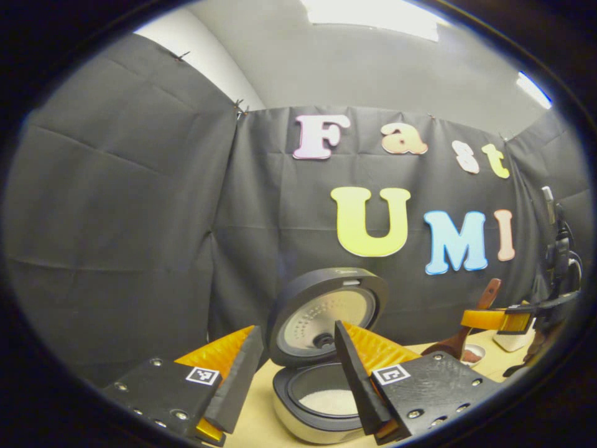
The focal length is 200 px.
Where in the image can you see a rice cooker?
(316, 398)

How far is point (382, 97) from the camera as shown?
1804mm

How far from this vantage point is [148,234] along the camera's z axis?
537 millimetres

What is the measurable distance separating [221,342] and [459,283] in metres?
0.985

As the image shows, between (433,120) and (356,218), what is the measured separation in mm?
937

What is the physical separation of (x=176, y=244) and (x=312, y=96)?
2.523 meters

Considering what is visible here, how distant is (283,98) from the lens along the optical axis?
7.201 feet

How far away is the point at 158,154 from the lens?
57.2 centimetres

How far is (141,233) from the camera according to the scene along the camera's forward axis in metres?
0.512

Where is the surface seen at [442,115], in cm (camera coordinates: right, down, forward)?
(189.2, -163.2, 169.8)

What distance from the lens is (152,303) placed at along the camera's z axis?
49.5 centimetres

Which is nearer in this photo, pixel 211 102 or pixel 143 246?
pixel 143 246

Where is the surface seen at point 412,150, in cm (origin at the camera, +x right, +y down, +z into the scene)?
(58.2, -42.6, 83.0)

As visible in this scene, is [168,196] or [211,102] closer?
[168,196]

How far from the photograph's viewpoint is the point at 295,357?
12.08 inches

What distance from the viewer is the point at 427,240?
73.0 cm

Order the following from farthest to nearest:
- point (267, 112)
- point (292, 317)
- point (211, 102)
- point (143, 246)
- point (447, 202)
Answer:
point (267, 112), point (211, 102), point (447, 202), point (143, 246), point (292, 317)

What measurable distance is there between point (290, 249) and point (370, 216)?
0.366 m
